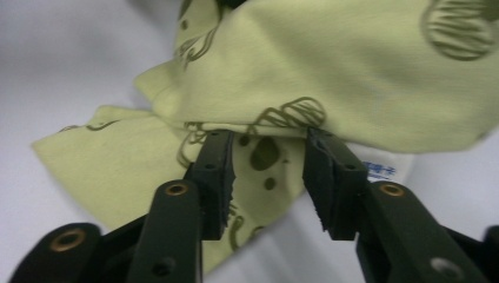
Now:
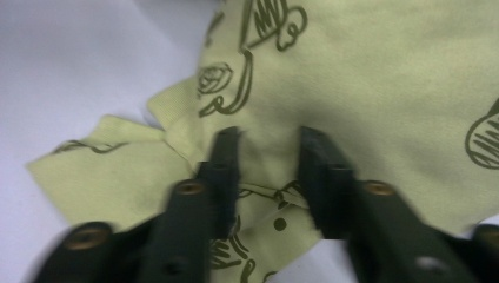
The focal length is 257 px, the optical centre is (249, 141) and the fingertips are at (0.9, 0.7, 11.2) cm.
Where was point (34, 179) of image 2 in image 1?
[37, 155]
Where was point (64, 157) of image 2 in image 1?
[62, 136]
